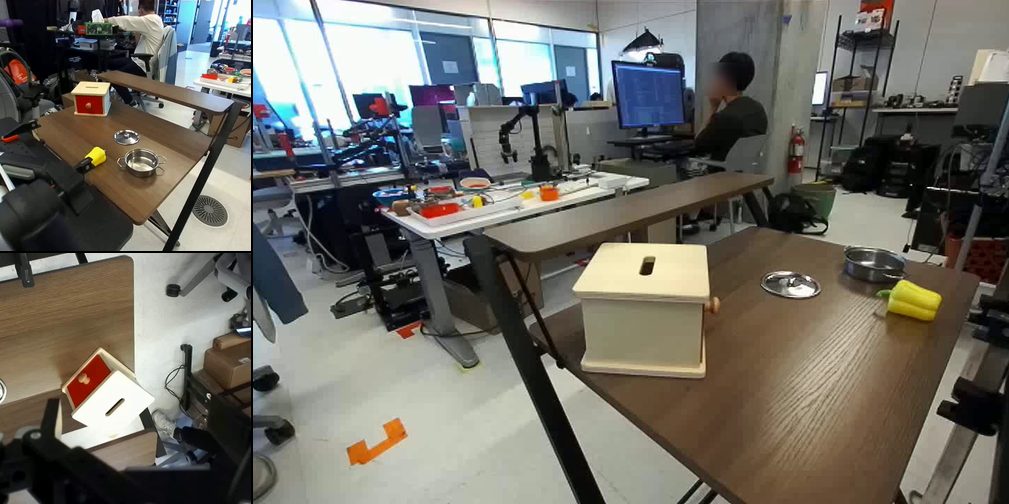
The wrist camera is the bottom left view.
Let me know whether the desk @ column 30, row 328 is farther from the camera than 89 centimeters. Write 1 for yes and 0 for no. 0
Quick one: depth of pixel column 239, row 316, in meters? 1.562
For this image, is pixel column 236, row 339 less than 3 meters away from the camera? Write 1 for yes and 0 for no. 1
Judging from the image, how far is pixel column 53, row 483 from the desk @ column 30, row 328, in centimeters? 50.2
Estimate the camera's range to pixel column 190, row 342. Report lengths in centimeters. 157.1
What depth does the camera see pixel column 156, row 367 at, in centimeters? 157.5
